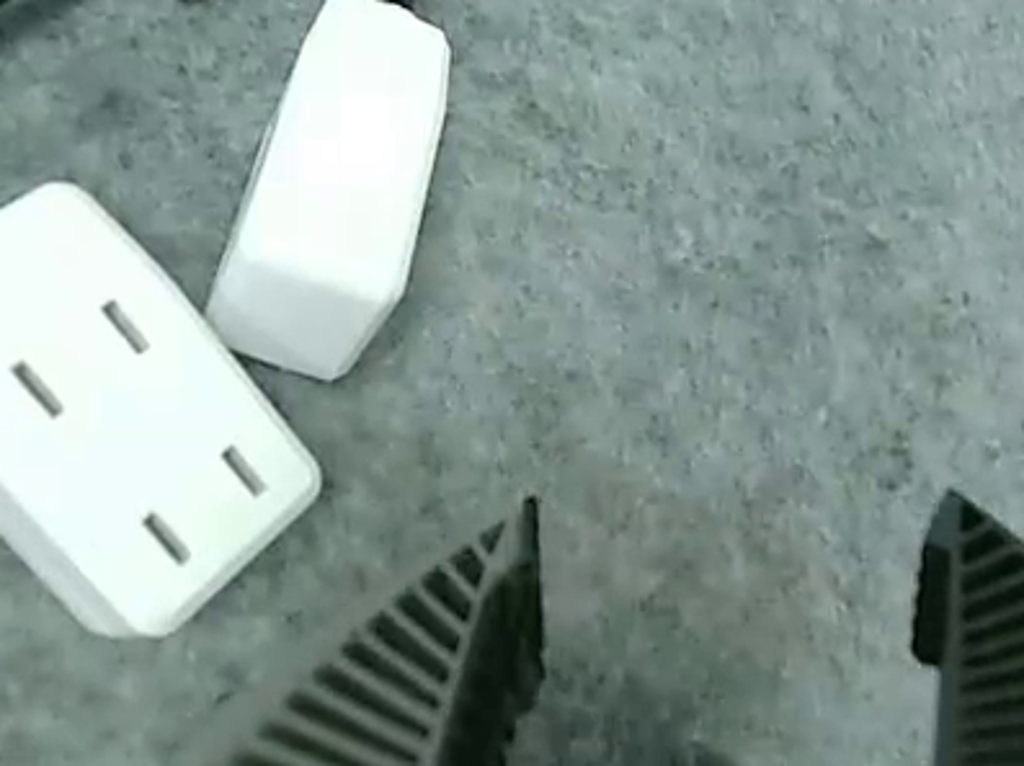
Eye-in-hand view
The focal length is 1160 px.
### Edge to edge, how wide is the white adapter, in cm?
It's about 2.2 centimetres across.

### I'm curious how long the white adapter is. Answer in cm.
Probably 5.5 centimetres.

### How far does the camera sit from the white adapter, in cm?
Depth: 15.1 centimetres.

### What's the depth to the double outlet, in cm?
About 13.2 centimetres from the camera.

